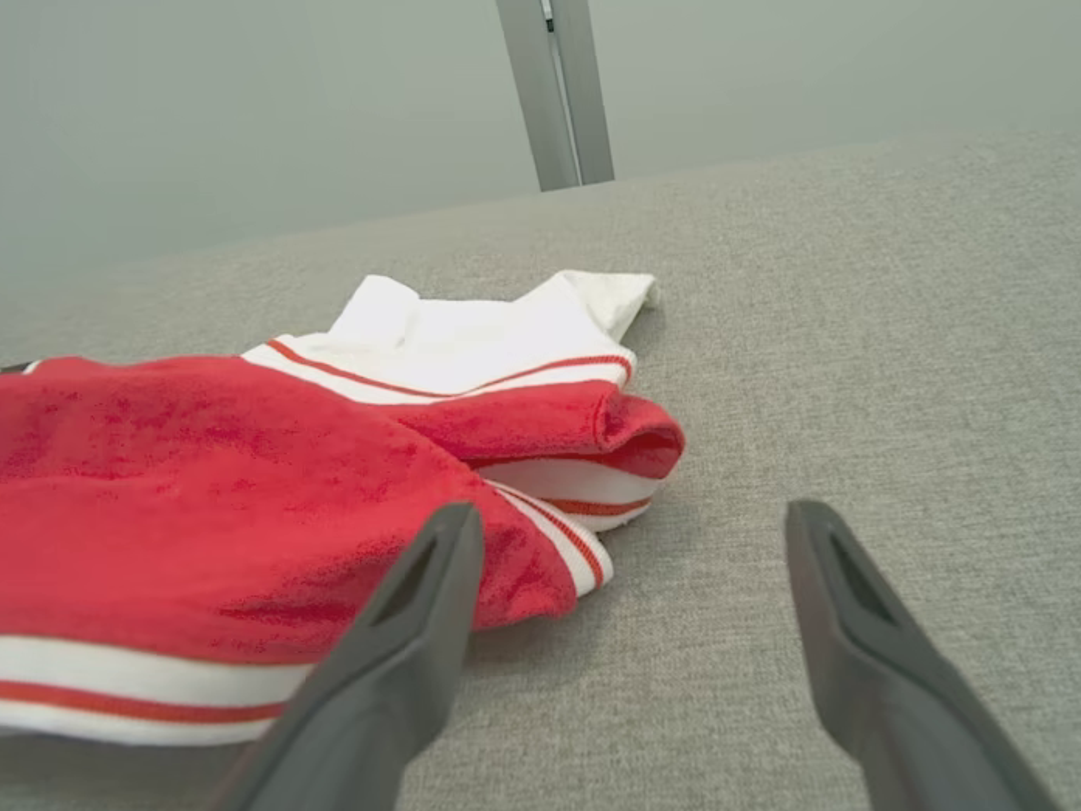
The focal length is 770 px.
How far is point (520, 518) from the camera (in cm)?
17.0
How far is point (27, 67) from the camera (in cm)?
63.8
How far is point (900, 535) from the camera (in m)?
0.20
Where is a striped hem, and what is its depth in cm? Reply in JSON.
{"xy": [59, 676], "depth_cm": 14.9}
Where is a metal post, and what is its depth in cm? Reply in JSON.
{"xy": [537, 50], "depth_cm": 63.0}
